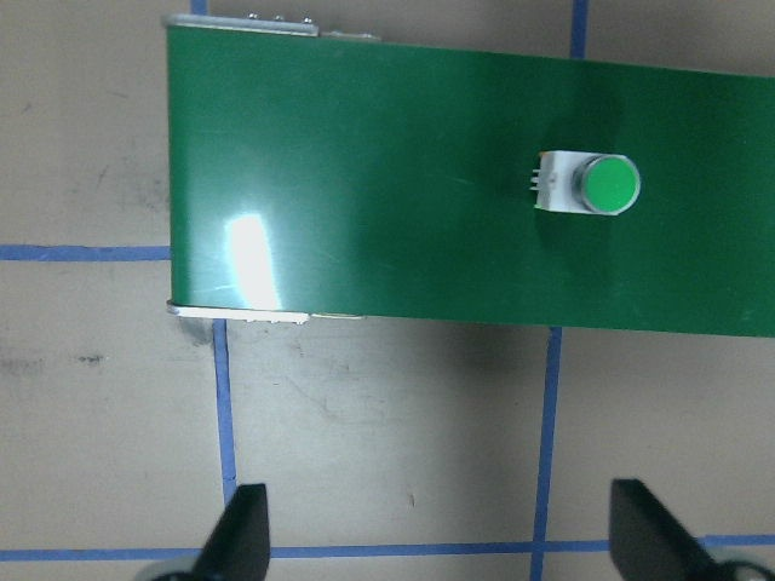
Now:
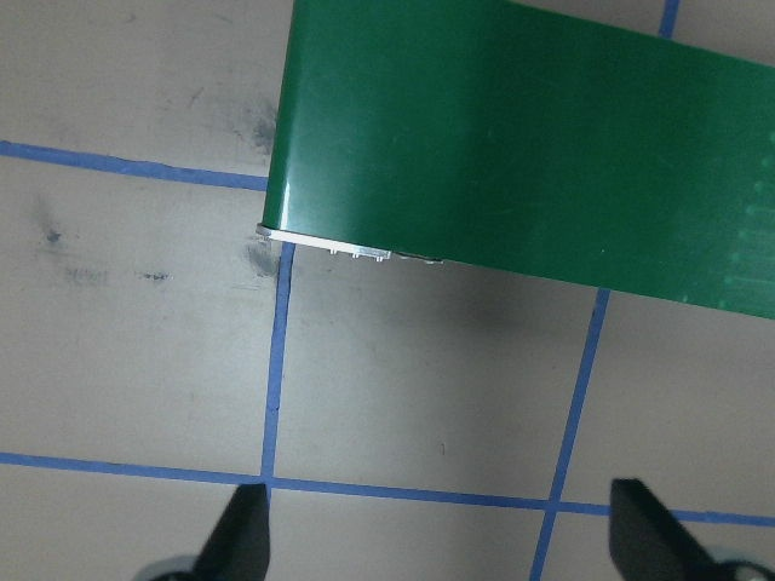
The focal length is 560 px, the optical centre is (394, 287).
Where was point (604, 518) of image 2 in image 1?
[595, 554]
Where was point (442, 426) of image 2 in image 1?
[408, 477]
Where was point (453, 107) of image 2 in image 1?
[348, 158]
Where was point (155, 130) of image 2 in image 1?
[68, 213]
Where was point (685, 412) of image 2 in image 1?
[667, 434]
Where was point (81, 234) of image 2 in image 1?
[11, 325]
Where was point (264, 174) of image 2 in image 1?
hidden
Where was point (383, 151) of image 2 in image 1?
[281, 214]
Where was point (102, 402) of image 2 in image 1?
[57, 490]
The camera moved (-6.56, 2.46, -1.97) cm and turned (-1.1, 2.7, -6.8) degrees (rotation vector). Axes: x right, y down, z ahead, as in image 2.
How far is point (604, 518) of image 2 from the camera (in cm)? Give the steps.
Same point in image 1: (595, 554)
Lens distortion: small
Corrected for the turn = (595, 554) rotated by (1.1, -2.7, 6.8) degrees = (533, 557)
Disparity in x = 533 - 604 = -71 px
Pixels from centre = 533 - 394 = 139 px
Depth = (focal length * move right - pixels from centre * move ahead) / disparity = (560 * (-6.56) - 139 * (-1.97)) / (-71) = (-3673.6 - (-273.83)) / (-71) = -3399.77 / (-71) = 47.9 cm
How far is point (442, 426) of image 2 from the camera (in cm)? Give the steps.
Same point in image 1: (408, 477)
Lens distortion: small
Corrected for the turn = (408, 477) rotated by (1.1, -2.7, 6.8) degrees = (360, 464)
Disparity in x = 360 - 442 = -82 px
Pixels from centre = 360 - 394 = -34 px
Depth = (focal length * move right - pixels from centre * move ahead) / disparity = (560 * (-6.56) - (-34) * (-1.97)) / (-82) = (-3673.6 - 66.98) / (-82) = -3740.58 / (-82) = 45.6 cm
